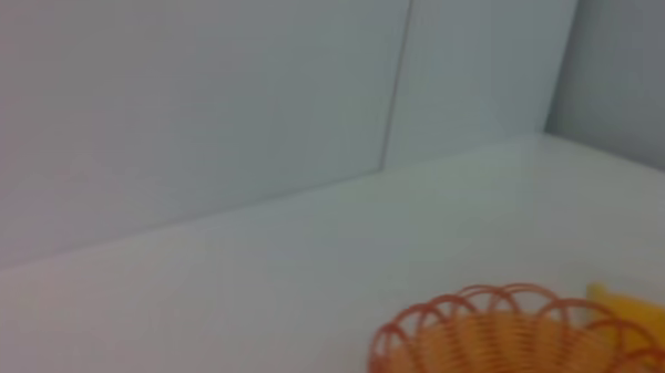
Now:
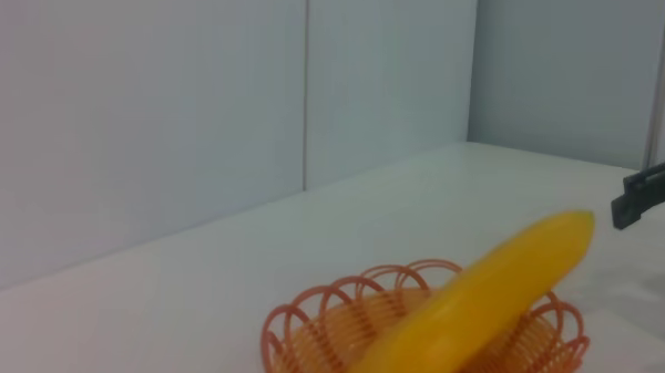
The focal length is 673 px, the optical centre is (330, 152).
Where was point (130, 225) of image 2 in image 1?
[215, 195]
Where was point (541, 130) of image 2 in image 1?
[625, 132]
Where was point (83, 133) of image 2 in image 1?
[184, 103]
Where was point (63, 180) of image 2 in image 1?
[160, 148]
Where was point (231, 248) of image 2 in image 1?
[310, 230]
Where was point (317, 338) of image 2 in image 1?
[413, 358]
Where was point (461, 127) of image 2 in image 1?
[540, 119]
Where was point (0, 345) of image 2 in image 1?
[94, 311]
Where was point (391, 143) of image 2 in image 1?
[470, 131]
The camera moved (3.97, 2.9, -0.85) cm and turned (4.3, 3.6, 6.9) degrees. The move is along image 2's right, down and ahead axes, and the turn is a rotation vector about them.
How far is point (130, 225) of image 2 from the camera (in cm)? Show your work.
In image 1: (215, 195)
Lens distortion: small
Without the rotation = (215, 195) rotated by (-4.3, -3.6, -6.9) degrees = (179, 263)
Parallax in x = 179 - 130 = 49 px
Pixels from centre = 179 - 330 = -151 px
Depth = (focal length * move right - pixels from centre * move ahead) / parallax = (673 * 3.97 - (-151) * (-0.85)) / 49 = (2671.81 - 128.35) / 49 = 2543.46 / 49 = 51.9 cm
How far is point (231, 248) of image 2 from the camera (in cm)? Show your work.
In image 1: (310, 230)
Lens distortion: small
Without the rotation = (310, 230) rotated by (-4.3, -3.6, -6.9) degrees = (280, 286)
Parallax in x = 280 - 231 = 49 px
Pixels from centre = 280 - 330 = -50 px
Depth = (focal length * move right - pixels from centre * move ahead) / parallax = (673 * 3.97 - (-50) * (-0.85)) / 49 = (2671.81 - 42.5) / 49 = 2629.31 / 49 = 53.7 cm
